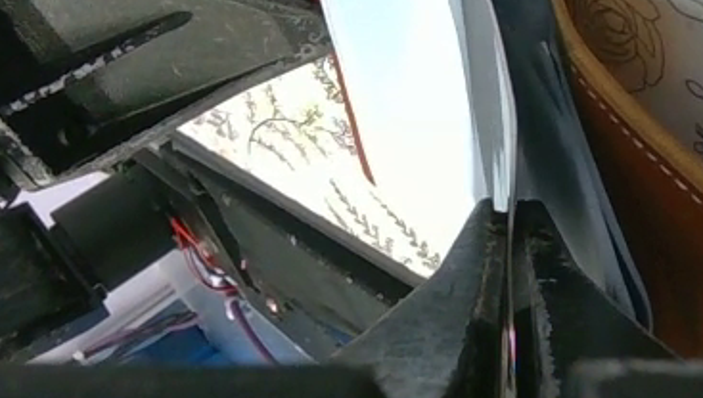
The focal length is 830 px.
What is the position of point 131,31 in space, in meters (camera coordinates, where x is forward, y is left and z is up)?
(0.210, 0.052, 0.041)

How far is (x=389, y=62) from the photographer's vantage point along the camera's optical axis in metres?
0.190

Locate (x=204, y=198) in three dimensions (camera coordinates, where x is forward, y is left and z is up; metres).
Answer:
(0.492, 0.080, 0.002)

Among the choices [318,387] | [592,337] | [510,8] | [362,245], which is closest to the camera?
[318,387]

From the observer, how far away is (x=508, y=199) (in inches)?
5.36

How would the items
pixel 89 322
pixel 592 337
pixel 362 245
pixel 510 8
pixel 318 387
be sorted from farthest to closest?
pixel 89 322
pixel 362 245
pixel 510 8
pixel 592 337
pixel 318 387

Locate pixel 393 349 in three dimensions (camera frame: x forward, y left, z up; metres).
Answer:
(0.084, -0.004, -0.015)

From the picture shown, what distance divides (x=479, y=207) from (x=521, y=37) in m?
0.031

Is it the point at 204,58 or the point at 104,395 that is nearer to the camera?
the point at 104,395

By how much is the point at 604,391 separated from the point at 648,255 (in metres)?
0.121

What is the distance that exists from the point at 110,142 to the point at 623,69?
13.8 cm

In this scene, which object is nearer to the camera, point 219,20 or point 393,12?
point 393,12

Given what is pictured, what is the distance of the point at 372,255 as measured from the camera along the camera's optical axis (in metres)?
0.327

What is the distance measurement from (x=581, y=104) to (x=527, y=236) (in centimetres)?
3.4

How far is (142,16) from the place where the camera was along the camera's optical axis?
20.8 centimetres

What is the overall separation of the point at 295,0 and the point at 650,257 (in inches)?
4.28

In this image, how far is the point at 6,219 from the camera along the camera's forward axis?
1.750 ft

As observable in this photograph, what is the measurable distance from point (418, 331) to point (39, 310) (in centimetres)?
47.0

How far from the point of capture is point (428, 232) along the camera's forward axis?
0.253 metres

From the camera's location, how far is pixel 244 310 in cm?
63.2

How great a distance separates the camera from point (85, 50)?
0.701ft

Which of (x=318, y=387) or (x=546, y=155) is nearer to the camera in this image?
(x=318, y=387)

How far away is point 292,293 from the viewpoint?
460 mm
